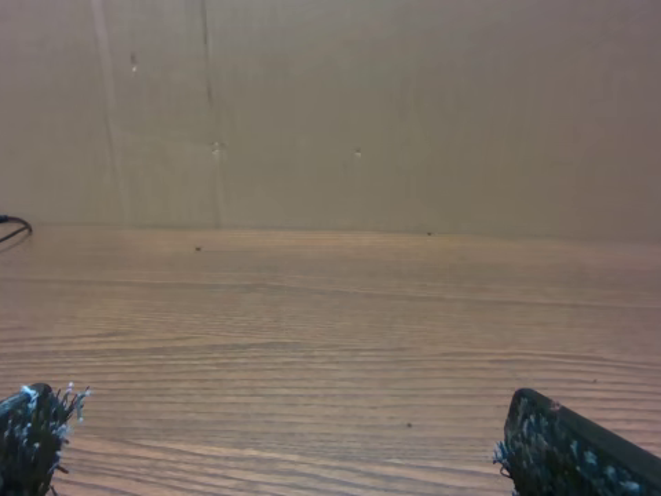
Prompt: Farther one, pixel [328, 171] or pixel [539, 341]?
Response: It would be pixel [328, 171].

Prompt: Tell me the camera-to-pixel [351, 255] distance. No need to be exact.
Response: Somewhere near 0.57 meters.

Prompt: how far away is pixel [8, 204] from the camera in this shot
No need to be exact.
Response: It's about 0.64 meters away.

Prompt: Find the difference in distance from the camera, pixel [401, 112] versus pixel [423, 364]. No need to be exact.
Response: My estimate is 0.18 meters.

